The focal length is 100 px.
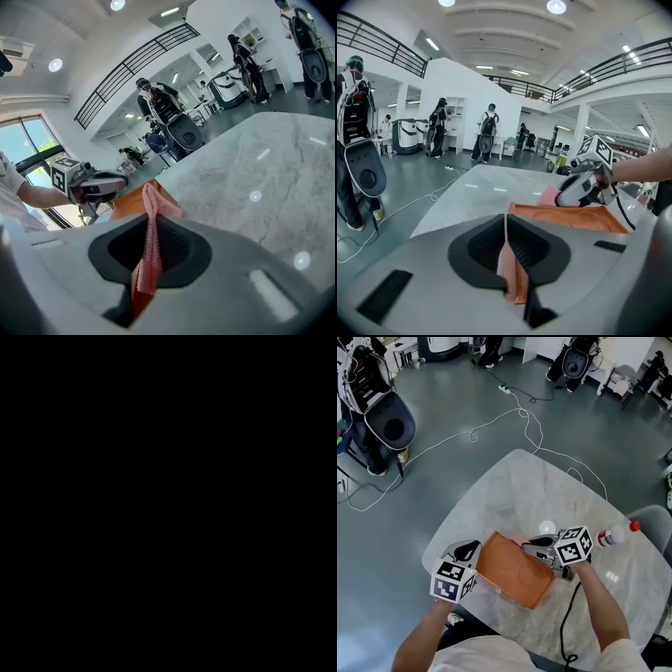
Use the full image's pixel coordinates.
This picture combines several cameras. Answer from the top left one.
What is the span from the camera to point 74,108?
8.869ft

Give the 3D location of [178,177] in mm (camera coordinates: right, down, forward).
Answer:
(32, 28, 290)

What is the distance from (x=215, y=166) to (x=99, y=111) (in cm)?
442.5

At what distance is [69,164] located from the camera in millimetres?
176

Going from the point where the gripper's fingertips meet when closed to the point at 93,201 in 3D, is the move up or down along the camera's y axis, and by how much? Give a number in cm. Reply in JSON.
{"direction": "down", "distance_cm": 4.0}

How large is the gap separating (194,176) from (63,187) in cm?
31.9

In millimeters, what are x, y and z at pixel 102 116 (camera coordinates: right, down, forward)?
(-2482, -1989, 3075)

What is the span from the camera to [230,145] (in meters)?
0.24

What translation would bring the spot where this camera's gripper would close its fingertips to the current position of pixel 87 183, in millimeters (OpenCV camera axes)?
(-155, -12, 73)

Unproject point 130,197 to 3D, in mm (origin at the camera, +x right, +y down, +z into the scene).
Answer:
(-76, 63, 194)

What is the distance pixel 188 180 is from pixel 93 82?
189.00 inches

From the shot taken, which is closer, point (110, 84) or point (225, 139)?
point (225, 139)

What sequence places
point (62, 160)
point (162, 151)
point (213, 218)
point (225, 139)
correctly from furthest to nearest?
point (162, 151), point (225, 139), point (62, 160), point (213, 218)

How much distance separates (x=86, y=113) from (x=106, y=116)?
102.9 cm

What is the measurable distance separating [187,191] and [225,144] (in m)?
0.17

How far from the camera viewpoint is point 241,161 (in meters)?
0.18

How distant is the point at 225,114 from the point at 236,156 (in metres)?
3.17

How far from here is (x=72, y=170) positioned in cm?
17.2

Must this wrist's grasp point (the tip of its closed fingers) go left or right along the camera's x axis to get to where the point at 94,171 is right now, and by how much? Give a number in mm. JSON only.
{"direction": "left", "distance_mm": 182}

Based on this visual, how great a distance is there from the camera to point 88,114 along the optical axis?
2.98 metres

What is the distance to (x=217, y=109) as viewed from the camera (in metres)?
3.29

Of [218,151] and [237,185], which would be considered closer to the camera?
[237,185]

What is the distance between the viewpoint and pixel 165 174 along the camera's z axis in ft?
1.15

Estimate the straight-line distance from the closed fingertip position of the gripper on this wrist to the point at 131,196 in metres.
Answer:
0.10

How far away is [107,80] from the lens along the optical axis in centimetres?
248.3

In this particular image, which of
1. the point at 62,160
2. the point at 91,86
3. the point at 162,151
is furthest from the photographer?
the point at 91,86

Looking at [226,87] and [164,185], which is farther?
[226,87]
